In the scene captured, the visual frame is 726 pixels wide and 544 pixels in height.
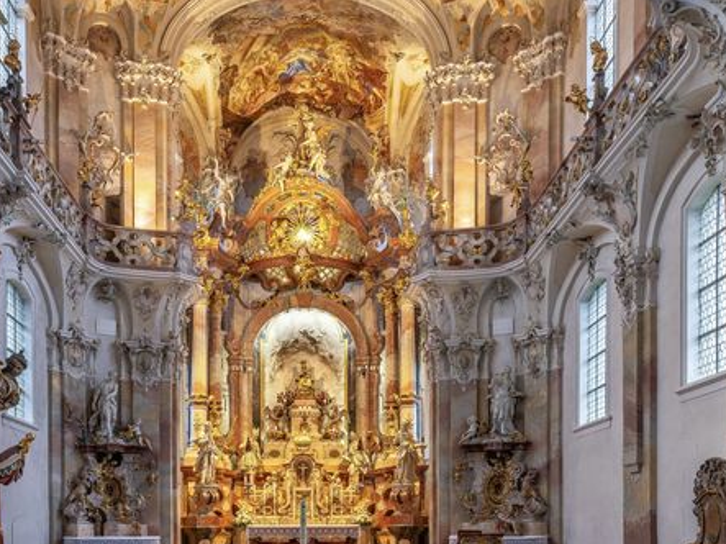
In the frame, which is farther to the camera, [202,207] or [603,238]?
[202,207]

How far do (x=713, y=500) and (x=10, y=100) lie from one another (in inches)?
467

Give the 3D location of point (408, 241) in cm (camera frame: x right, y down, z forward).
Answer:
(112, -75, 3036)

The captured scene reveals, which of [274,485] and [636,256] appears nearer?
[636,256]

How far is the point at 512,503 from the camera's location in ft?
81.0

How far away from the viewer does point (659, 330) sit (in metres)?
18.2

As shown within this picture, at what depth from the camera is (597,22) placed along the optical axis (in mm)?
22352

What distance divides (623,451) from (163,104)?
13361 millimetres

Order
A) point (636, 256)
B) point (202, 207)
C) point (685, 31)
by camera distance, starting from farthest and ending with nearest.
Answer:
point (202, 207)
point (636, 256)
point (685, 31)

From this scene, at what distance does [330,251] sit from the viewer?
115ft

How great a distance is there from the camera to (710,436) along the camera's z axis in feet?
51.7

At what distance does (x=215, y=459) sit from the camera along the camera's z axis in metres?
32.6

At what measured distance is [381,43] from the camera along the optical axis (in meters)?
32.1

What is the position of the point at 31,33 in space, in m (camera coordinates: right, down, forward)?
(-6.30, -4.54, 23.27)

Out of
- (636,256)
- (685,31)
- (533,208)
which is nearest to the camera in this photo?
(685,31)

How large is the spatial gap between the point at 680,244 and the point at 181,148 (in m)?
17.7

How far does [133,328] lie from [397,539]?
8.97m

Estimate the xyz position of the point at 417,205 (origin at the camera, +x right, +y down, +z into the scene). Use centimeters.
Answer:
(124, -154, 2852)

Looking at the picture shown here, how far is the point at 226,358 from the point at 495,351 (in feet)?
34.0

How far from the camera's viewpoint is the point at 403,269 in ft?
107

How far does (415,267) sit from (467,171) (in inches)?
97.3

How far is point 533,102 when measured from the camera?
83.7 ft

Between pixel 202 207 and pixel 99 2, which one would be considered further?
pixel 202 207
